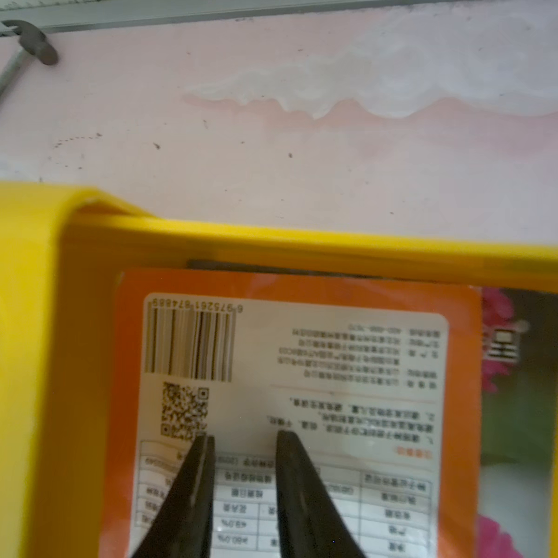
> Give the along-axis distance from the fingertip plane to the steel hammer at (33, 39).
29.8 cm
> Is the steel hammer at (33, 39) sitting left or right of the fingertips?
left
